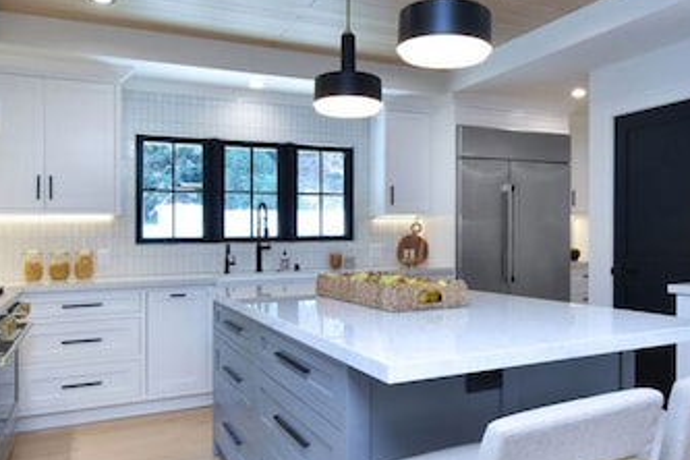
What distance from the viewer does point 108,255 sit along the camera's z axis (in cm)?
469

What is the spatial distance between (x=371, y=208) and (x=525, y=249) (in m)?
1.34

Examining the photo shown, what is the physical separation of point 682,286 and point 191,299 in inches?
123

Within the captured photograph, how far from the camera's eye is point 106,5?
377cm

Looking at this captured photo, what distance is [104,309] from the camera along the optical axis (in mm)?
4232

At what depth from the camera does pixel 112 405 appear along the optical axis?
4273 millimetres

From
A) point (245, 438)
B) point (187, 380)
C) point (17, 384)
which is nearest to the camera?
point (245, 438)

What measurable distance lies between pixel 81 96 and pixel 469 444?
11.9ft

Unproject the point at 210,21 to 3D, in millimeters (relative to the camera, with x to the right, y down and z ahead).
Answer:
(-825, -1312, 4003)

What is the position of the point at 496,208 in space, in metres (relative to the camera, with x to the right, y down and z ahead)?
(1.28, -0.19, 5.11)

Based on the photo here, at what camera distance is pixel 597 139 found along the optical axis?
13.8 feet

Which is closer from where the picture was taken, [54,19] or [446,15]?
[446,15]

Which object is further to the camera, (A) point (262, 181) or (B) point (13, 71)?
(A) point (262, 181)

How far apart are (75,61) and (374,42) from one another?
1.95 meters

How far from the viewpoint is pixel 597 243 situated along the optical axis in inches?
165

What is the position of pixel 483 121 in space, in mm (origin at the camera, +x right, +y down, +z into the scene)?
(1183, -920, 5135)

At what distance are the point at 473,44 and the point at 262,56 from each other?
274cm

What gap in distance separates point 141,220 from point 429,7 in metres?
3.41

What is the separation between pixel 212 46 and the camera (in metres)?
4.34

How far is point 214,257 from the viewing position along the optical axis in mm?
4951

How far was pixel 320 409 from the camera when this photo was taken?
1860mm

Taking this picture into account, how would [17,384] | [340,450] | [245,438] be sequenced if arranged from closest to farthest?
1. [340,450]
2. [245,438]
3. [17,384]

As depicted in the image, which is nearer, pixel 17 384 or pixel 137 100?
pixel 17 384
